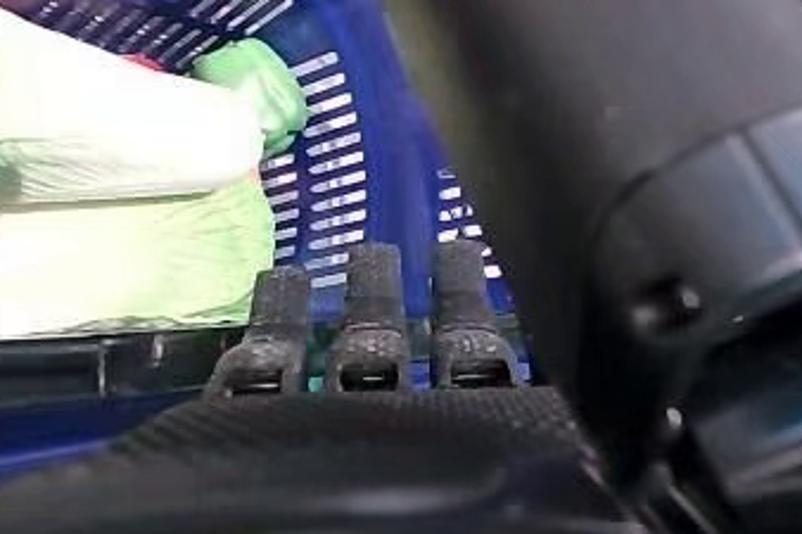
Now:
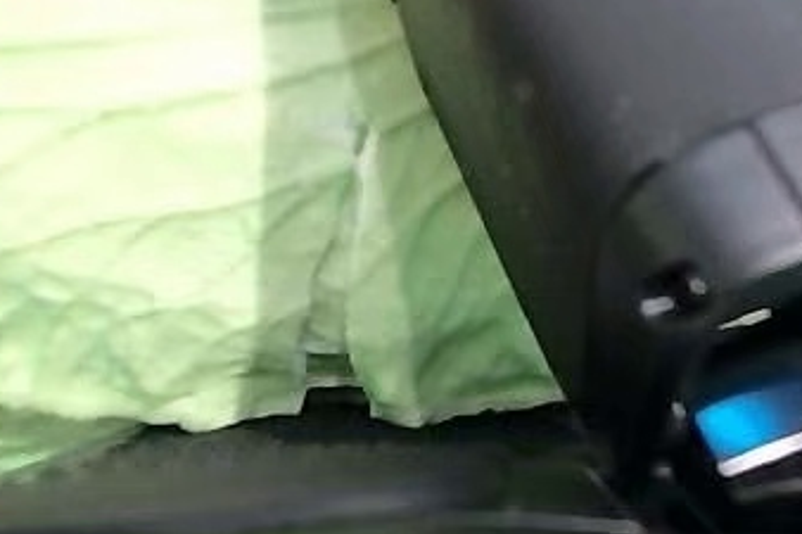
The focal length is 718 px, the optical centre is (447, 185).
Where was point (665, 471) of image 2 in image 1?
on the gripper
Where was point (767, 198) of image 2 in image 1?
moved
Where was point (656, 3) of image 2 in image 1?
moved
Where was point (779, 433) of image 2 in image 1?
moved
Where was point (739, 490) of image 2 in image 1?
on the gripper
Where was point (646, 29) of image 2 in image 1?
moved
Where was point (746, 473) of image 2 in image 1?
moved
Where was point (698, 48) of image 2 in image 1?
moved
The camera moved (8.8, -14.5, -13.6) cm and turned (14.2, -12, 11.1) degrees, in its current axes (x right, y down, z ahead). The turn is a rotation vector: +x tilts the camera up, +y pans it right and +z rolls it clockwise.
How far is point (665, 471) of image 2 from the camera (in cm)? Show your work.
Match in image 1: it moves with the camera, so can't triangulate
Estimated depth ≈ 6.0 cm
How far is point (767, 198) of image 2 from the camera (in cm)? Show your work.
Match in image 1: it moved, so can't triangulate
Estimated depth ≈ 5.1 cm
